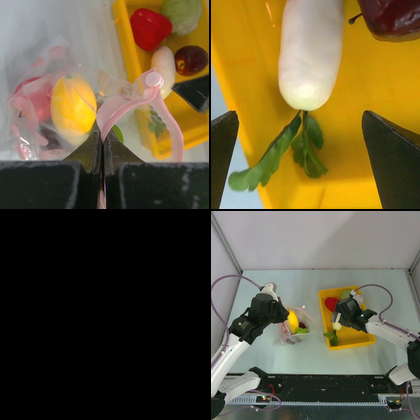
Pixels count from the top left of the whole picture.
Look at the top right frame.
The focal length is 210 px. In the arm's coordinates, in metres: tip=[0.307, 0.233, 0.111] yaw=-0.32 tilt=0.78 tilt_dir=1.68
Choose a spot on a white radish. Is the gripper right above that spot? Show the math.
White radish: pixel (312, 46)
Spot straight below the gripper: (319, 101)
Offset right in the image ≈ -0.003 m
Offset up in the image ≈ 0.048 m
Image right, in the arm's axes = (cos(yaw), sin(yaw)) = (cos(-0.32), sin(-0.32)) = (0.949, -0.315)
Image up, in the arm's axes = (-sin(yaw), cos(yaw)) = (0.315, 0.949)
Move = offset right * image right + offset up * image up = -0.003 * (0.949, -0.315) + 0.048 * (0.315, 0.949) = (0.012, 0.046) m
Target = tip + move = (0.307, 0.233) + (0.012, 0.046) = (0.319, 0.279) m
Distance to move = sqrt(0.012^2 + 0.046^2) = 0.048 m
Lined up (within 0.02 m)? 0.048 >= 0.02, so no
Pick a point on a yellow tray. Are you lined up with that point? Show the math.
Yellow tray: pixel (410, 96)
Spot straight below the gripper: (319, 101)
Offset right in the image ≈ 0.078 m
Offset up in the image ≈ 0.002 m
Image right, in the arm's axes = (cos(yaw), sin(yaw)) = (cos(-0.32), sin(-0.32)) = (0.949, -0.315)
Image up, in the arm's axes = (-sin(yaw), cos(yaw)) = (0.315, 0.949)
Move = offset right * image right + offset up * image up = 0.078 * (0.949, -0.315) + 0.002 * (0.315, 0.949) = (0.075, -0.023) m
Target = tip + move = (0.307, 0.233) + (0.075, -0.023) = (0.382, 0.210) m
Distance to move = sqrt(0.075^2 + (-0.023)^2) = 0.078 m
Lined up (within 0.02 m)? 0.078 >= 0.02, so no
